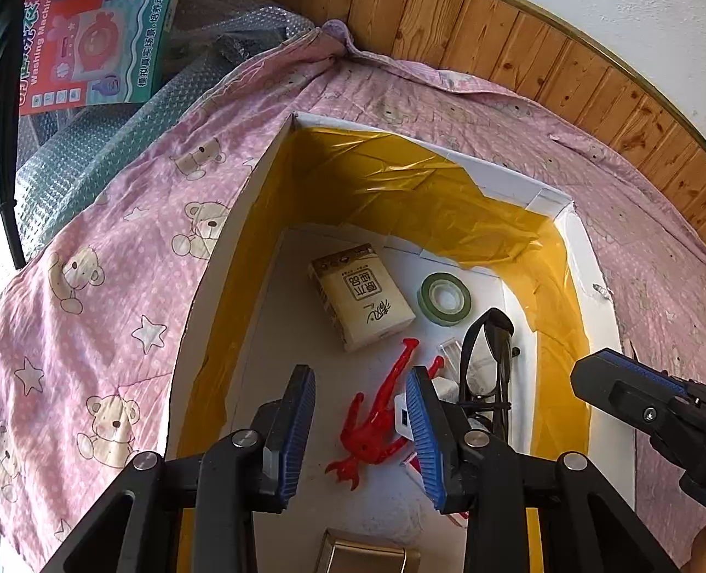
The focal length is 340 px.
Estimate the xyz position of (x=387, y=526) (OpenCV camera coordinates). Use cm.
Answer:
(2.3, 16.6, 19.0)

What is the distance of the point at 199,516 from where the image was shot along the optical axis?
0.051 metres

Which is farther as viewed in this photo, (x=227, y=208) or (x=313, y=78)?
(x=313, y=78)

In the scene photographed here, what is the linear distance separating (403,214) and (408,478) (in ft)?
0.672

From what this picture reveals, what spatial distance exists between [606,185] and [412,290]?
518mm

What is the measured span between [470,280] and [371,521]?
0.226 meters

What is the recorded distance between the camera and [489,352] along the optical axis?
0.234m

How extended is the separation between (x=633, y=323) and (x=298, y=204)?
1.444 feet

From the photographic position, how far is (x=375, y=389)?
0.240 m

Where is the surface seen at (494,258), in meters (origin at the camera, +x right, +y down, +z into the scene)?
(0.133, -0.027, 0.295)

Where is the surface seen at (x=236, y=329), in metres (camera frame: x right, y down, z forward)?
(-0.072, 0.026, 0.198)

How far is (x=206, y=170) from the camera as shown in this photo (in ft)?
1.050

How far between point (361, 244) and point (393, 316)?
79 mm

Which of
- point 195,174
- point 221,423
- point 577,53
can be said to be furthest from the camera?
point 577,53

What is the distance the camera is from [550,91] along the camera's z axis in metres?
0.456

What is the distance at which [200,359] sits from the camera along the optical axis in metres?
0.144

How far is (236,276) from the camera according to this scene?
181 millimetres

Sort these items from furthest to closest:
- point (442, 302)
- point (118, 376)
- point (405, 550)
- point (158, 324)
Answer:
point (442, 302) → point (158, 324) → point (118, 376) → point (405, 550)

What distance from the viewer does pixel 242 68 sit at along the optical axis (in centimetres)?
37.4

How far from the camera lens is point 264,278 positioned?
0.823ft

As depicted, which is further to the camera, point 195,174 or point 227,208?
point 195,174

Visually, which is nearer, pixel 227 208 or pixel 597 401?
pixel 597 401

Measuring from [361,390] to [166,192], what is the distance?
27.1 centimetres
